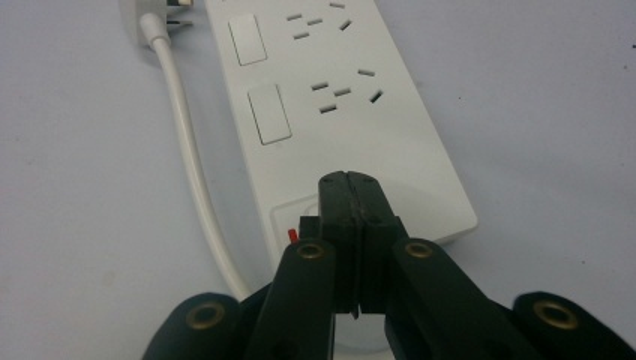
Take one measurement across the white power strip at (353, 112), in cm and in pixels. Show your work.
Actual span: about 8.3 cm
Edge pixels: (242, 141), (419, 96)
Span in pixels = sqrt((419 - 242)^2 + (141 - 96)^2) = 183 px
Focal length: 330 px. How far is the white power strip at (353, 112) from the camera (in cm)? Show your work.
Distance from the camera = focal length * actual span / span in pixels = 330 * 8.3 / 183 = 15.0 cm
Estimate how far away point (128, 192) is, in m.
0.16
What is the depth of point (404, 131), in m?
0.14
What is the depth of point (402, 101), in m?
0.15
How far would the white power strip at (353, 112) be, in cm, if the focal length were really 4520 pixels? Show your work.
Distance from the camera = focal length * actual span / span in pixels = 4520 * 8.3 / 183 = 205.0 cm
